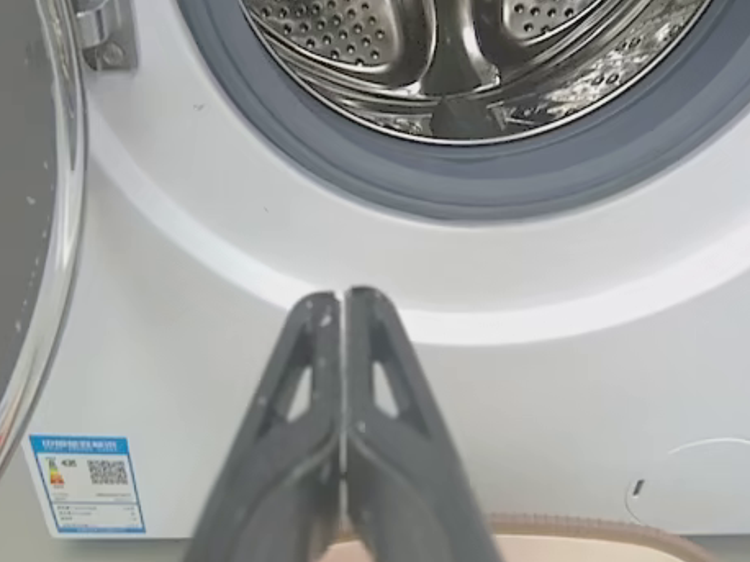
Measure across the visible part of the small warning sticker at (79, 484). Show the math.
Real size: about 6.7 cm
Edge pixels: (43, 484), (135, 484)
Size in pixels = 135 - 43 = 92 px
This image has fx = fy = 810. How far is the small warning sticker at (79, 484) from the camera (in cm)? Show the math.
Distance = focal length * real size / size in pixels = 810 * 6.7 / 92 = 59.0 cm
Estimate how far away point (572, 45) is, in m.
0.784
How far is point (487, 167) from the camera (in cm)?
48.2
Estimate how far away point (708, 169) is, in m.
0.469
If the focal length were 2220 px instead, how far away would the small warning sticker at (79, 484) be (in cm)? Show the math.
Distance = focal length * real size / size in pixels = 2220 * 6.7 / 92 = 161.7 cm
